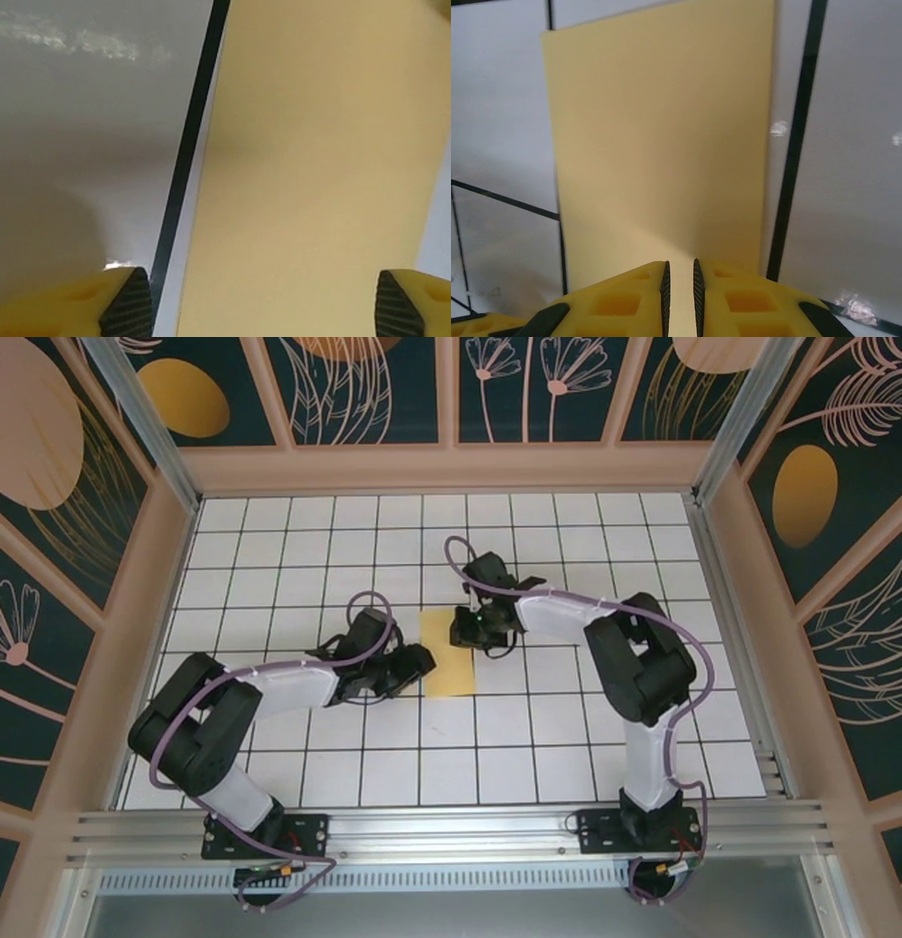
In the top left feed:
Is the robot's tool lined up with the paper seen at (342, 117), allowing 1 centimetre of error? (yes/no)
No.

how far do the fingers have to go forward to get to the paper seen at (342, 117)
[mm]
50 millimetres.

